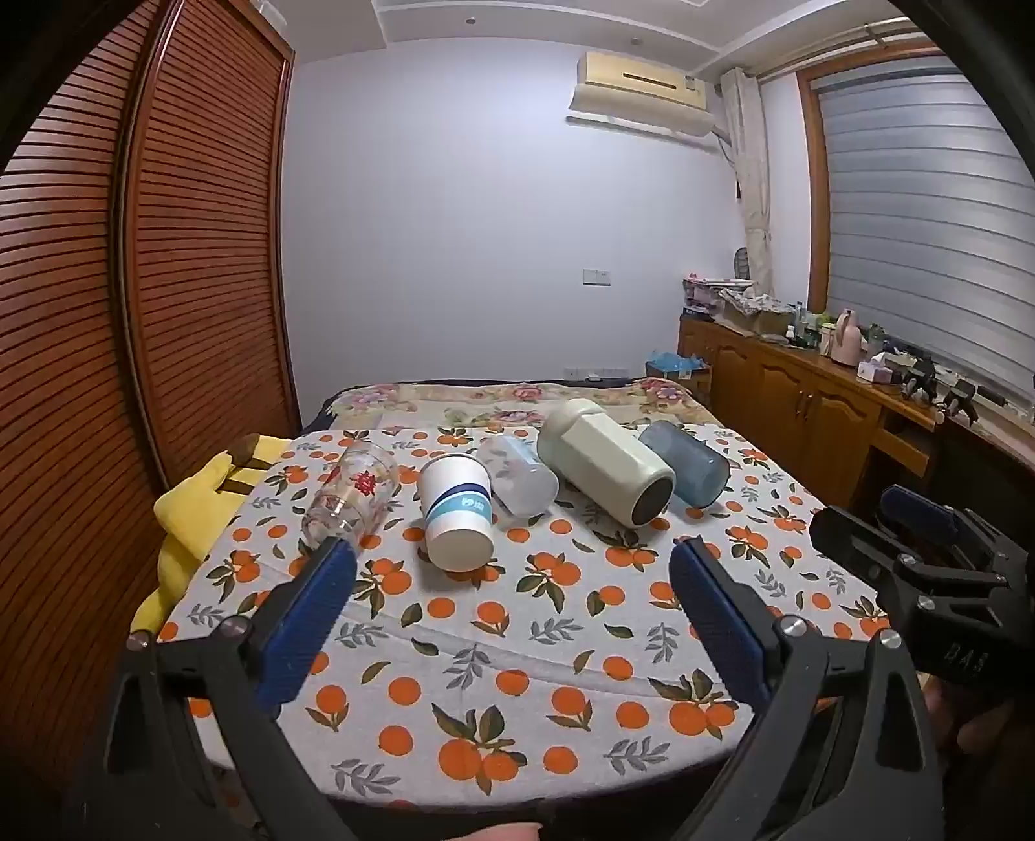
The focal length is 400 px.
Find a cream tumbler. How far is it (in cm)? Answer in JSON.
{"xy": [605, 470], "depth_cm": 35.5}
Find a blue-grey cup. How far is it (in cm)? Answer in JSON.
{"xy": [684, 464], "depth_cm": 38.7}
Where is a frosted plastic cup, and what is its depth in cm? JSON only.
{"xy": [519, 473], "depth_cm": 36.4}
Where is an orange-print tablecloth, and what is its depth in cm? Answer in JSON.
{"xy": [519, 648], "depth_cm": 24.0}
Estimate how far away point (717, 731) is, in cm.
16.6
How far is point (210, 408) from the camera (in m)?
0.770
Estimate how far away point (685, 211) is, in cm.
210.2
